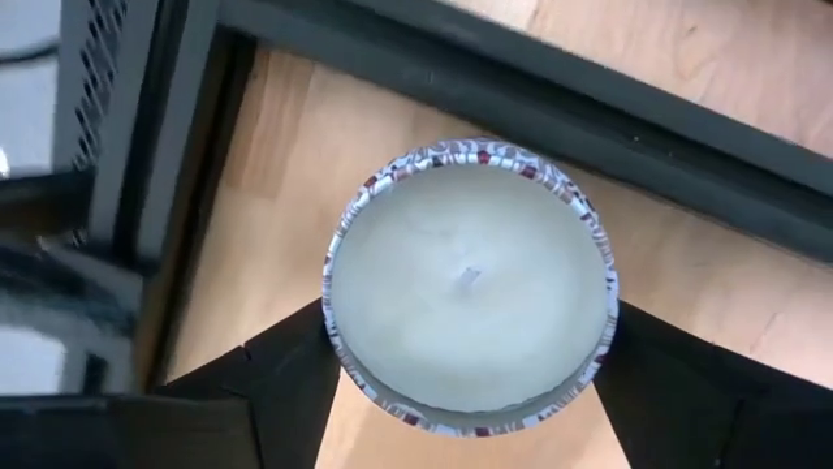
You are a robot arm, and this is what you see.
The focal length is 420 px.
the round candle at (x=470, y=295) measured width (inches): 2.2
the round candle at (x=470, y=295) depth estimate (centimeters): 9.0
